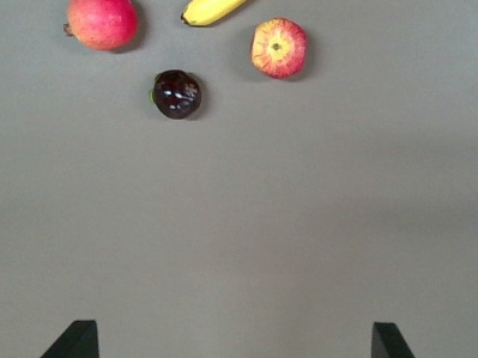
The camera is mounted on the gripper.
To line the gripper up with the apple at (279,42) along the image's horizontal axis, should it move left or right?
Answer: Right
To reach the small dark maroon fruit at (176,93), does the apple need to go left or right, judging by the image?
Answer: Left
